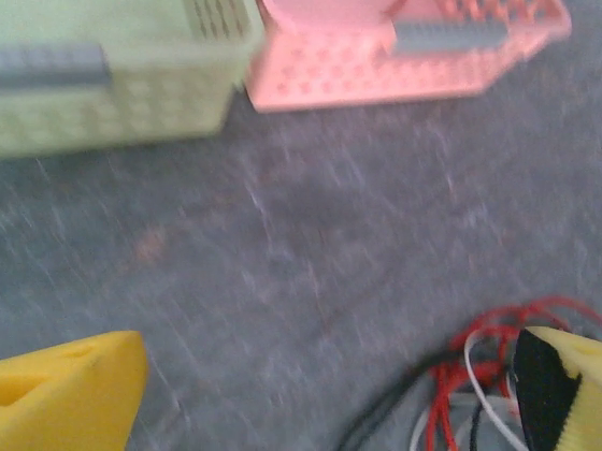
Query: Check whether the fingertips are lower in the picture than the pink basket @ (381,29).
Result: yes
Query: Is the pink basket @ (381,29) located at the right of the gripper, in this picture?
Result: yes
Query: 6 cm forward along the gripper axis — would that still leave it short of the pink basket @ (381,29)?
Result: yes
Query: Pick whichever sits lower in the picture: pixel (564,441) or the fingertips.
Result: pixel (564,441)
